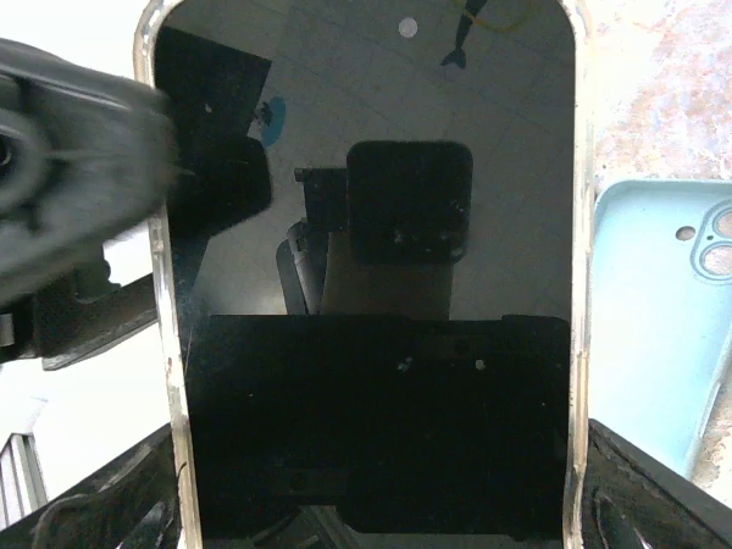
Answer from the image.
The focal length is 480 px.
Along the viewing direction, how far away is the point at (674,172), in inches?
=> 9.1
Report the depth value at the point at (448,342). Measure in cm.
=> 8.4
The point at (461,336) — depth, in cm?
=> 8.4
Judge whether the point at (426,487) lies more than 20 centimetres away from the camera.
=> No
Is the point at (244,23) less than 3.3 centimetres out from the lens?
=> No
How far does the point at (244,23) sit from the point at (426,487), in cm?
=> 8.5
